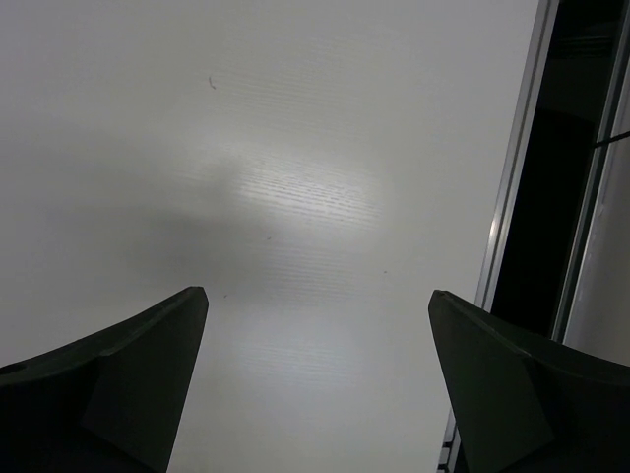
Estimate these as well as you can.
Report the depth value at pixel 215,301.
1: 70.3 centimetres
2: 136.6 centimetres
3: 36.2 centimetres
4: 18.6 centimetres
3: 36.2 centimetres

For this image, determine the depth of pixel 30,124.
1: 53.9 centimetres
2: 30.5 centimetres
2: 30.5 centimetres

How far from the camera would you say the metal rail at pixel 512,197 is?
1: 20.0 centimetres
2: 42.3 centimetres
2: 42.3 centimetres

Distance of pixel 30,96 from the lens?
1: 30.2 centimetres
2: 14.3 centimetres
1: 30.2 centimetres

